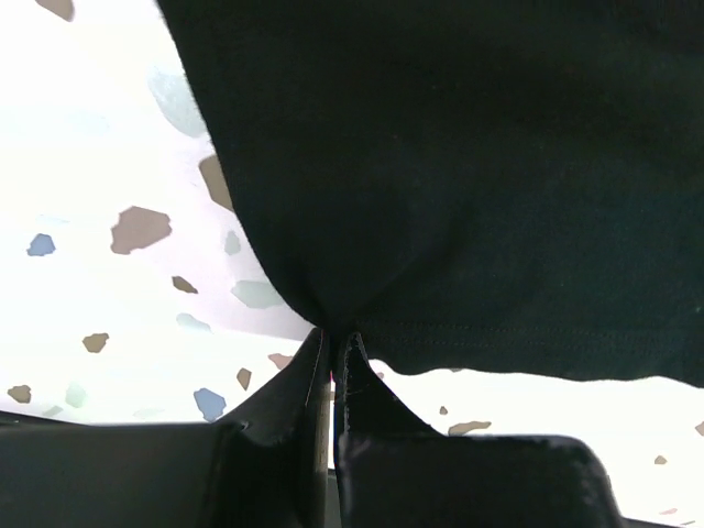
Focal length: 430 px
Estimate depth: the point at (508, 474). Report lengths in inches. 1.2 in
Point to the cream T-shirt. I don't see a cream T-shirt.
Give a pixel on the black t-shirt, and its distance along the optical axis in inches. (462, 187), 4.7 in
